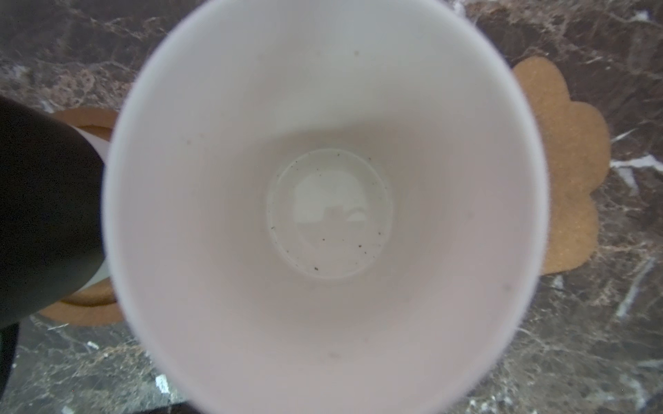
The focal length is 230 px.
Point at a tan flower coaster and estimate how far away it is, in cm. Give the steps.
Location: (572, 122)
Endpoints: (556, 67), (583, 262)
Size in pixels = sqrt((583 - 556)^2 + (262 - 67)^2) = 197 px
True size ≈ 11.2 cm
Distance from the camera = focal length * true size / size in pixels = 230 * 11.2 / 197 = 13.1 cm
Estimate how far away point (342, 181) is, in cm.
12.6
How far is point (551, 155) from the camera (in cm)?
14.0
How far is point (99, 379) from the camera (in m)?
0.137
